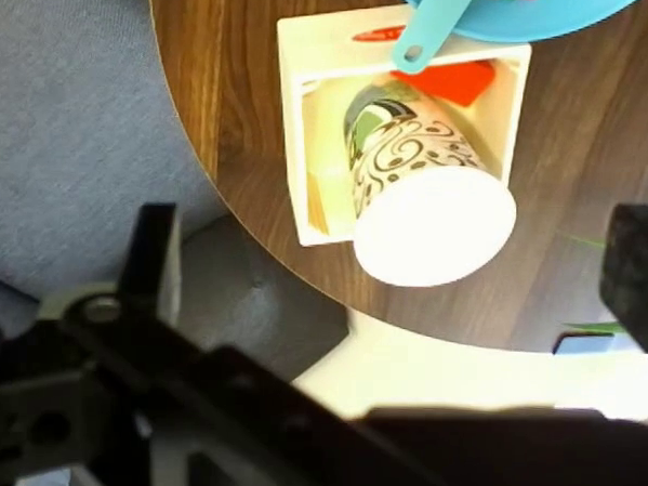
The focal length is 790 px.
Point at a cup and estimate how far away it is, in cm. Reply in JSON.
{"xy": [434, 204], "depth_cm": 42.1}
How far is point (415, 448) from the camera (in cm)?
8.9
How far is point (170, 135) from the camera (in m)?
1.34
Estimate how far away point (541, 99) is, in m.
0.53
